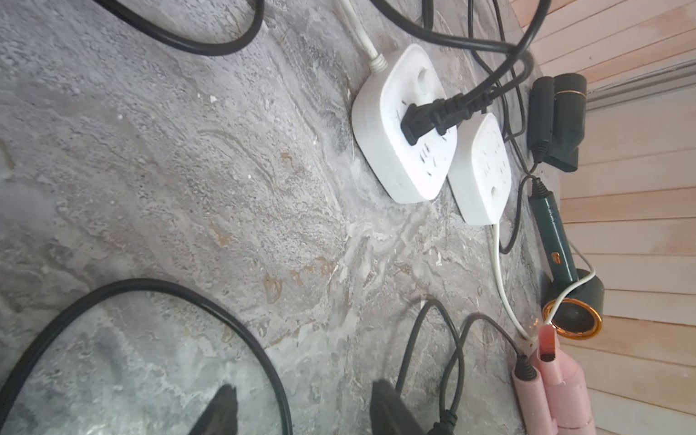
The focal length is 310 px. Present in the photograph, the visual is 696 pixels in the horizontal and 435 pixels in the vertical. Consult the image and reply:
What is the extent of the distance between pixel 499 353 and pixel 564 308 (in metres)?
0.213

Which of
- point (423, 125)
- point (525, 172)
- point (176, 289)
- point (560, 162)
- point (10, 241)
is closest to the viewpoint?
point (10, 241)

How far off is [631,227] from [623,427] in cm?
35.2

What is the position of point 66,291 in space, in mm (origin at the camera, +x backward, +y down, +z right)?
(-100, 26, -105)

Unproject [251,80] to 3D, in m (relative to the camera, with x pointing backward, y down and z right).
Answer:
(-0.167, -0.072, -0.055)

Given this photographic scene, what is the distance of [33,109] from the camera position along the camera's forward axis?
9.7 cm

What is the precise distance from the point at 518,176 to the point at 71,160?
55.1 cm

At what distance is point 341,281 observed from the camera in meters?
0.212

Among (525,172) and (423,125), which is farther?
(525,172)

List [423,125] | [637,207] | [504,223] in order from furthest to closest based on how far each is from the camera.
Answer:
[637,207] > [504,223] > [423,125]

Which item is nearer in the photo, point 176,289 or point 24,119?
point 24,119

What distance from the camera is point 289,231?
180mm

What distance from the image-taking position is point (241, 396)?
150 mm

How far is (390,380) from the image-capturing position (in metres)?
0.246

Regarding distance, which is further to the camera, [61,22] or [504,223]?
[504,223]

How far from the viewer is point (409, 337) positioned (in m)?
0.247

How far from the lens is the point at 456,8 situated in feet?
1.254

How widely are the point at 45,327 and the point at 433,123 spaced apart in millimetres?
232

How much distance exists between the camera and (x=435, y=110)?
8.67 inches

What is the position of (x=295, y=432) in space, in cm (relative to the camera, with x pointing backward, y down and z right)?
(-17.5, 11.8, -3.2)

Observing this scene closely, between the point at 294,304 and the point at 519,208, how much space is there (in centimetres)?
43.4

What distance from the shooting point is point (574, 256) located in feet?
2.438

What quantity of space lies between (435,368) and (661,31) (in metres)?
0.725
